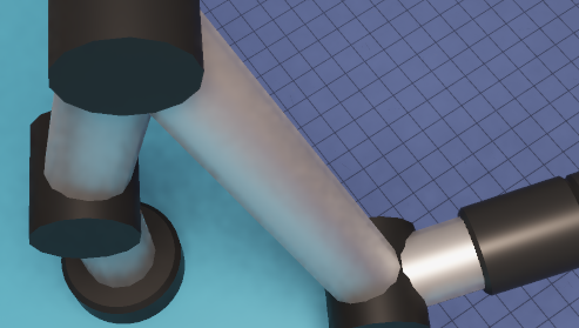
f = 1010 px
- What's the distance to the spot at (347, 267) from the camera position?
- 0.626 m.
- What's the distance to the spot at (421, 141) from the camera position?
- 1.681 m.
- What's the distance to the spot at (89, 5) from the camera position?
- 0.416 m.
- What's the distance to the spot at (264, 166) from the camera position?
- 0.528 m.
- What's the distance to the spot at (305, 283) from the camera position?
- 0.763 m.
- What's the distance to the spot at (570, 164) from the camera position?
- 1.660 m.
